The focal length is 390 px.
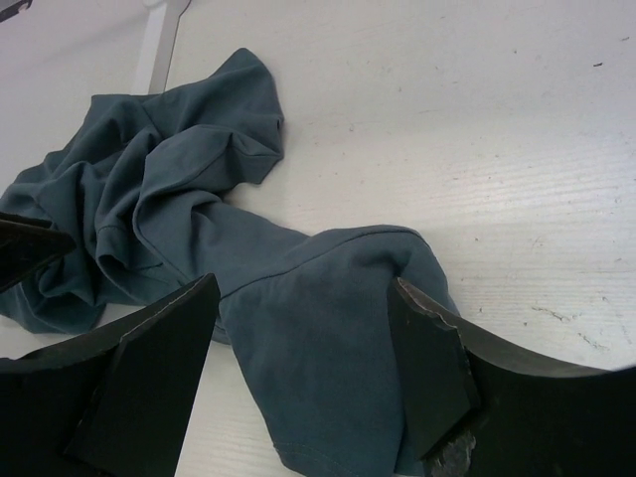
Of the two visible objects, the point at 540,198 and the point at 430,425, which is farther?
the point at 540,198

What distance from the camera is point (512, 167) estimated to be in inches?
9.70

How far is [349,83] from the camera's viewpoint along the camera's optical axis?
0.324 meters

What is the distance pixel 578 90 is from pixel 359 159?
148 mm

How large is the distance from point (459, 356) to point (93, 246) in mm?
318

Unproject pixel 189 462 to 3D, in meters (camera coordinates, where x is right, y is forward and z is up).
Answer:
(-0.095, 0.282, -0.160)

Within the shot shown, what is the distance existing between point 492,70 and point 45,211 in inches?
14.14

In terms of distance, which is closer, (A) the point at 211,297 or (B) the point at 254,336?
(A) the point at 211,297

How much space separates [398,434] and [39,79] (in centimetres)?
69.3

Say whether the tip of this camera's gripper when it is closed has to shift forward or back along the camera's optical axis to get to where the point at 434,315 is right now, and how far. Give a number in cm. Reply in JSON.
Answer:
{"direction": "back", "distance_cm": 4.5}

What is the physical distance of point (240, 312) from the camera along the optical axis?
220mm

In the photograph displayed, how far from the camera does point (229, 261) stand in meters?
0.240

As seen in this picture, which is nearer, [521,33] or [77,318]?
[521,33]

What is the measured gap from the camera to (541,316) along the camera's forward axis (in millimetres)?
215

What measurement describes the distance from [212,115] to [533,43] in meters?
0.259

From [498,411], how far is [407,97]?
27.6 cm

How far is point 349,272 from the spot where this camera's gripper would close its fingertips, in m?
0.063

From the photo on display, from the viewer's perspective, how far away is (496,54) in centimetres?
27.5

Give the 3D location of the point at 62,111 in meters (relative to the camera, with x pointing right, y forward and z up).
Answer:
(-0.348, 0.522, 0.180)

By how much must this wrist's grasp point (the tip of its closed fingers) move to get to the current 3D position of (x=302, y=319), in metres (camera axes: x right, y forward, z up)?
(-0.002, 0.065, -0.025)

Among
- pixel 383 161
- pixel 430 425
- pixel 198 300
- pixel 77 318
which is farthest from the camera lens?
pixel 77 318

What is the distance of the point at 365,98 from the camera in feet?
1.026

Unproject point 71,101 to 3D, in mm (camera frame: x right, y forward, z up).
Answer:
(-334, 520, 193)

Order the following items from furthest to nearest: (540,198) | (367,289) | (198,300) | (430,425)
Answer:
(540,198) > (367,289) > (198,300) > (430,425)

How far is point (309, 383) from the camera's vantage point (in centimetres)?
21.2

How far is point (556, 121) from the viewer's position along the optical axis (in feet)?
0.797

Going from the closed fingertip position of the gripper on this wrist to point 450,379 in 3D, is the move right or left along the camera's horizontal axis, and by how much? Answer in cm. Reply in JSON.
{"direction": "right", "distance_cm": 3.4}
